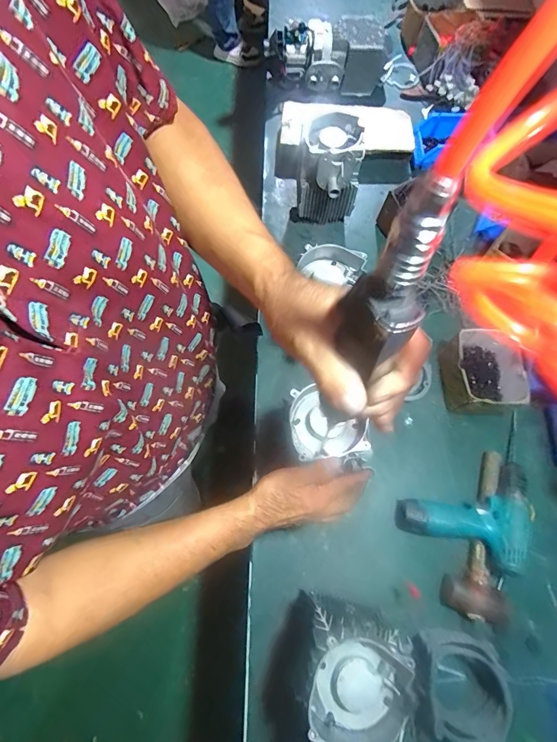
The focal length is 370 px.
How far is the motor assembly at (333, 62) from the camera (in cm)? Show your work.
Edge pixels: (264, 55), (387, 55)
Actual size ≈ 31.4 cm
Size in pixels = 387 - 264 = 123 px
Depth = focal length · actual size / size in pixels = 370 · 31.4 / 123 = 94.5 cm
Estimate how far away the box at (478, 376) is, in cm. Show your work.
Edge pixels: (439, 371), (526, 371)
Actual size ≈ 16.9 cm
Size in pixels = 526 - 439 = 87 px
Depth = focal length · actual size / size in pixels = 370 · 16.9 / 87 = 71.9 cm
